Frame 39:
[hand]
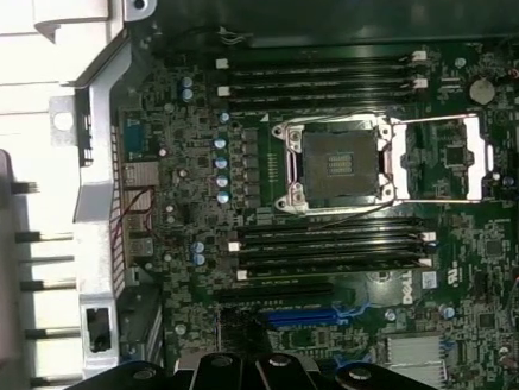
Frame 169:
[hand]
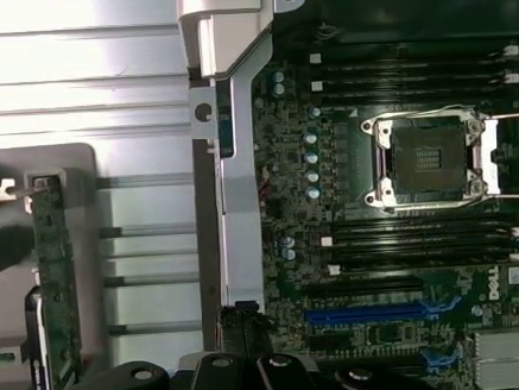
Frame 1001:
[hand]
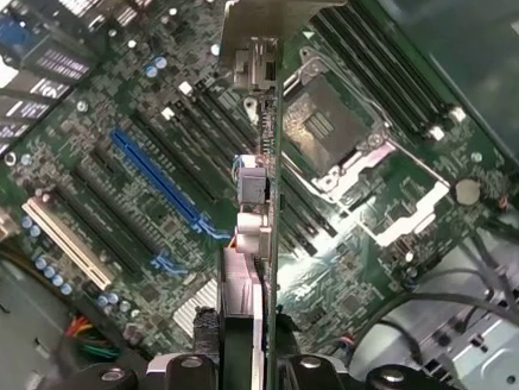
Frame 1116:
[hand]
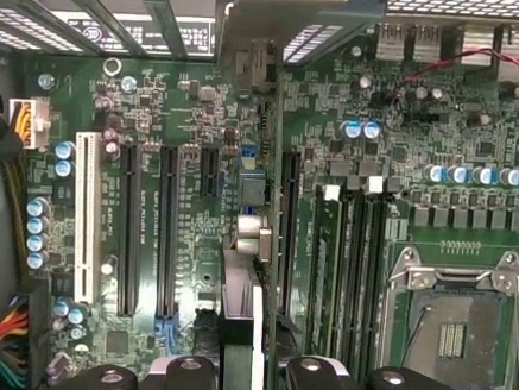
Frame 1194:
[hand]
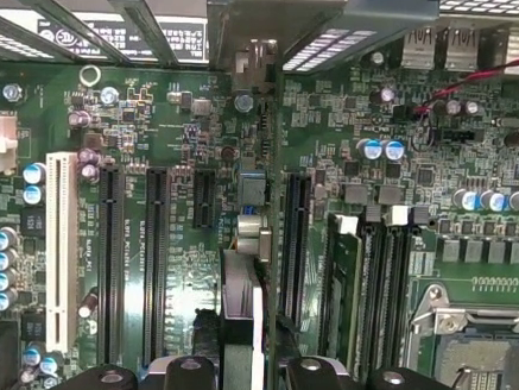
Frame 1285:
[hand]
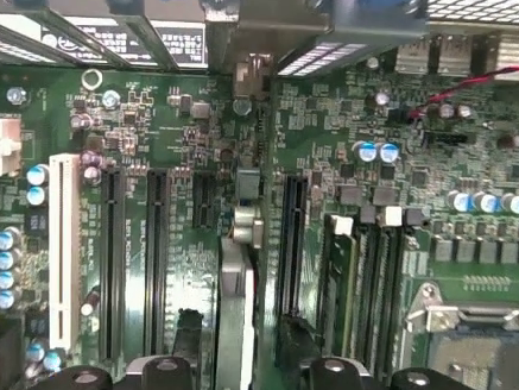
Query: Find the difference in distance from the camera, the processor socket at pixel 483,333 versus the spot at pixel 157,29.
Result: 4.7 inches
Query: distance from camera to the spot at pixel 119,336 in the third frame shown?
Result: 13.6 inches
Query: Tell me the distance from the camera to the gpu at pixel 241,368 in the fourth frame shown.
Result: 5.0 inches
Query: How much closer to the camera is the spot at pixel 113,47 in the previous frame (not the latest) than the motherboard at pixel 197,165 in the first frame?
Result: 7.8 inches
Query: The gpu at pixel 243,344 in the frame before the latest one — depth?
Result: 5.4 inches
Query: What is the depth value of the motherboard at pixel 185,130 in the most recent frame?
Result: 8.1 inches
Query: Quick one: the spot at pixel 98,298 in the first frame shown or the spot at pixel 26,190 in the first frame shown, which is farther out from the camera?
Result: the spot at pixel 26,190 in the first frame shown
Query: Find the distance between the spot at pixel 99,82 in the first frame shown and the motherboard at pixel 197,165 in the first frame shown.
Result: 5.8 inches
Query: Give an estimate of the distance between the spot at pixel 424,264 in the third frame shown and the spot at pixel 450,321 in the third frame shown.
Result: 2.4 inches
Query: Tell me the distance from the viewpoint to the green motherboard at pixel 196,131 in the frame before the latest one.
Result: 8.0 inches
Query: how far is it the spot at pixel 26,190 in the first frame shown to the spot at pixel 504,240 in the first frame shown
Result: 15.0 inches
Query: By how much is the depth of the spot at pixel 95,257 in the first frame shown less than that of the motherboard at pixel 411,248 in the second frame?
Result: 6.6 inches
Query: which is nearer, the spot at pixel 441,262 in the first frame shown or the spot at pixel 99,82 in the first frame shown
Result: the spot at pixel 99,82 in the first frame shown
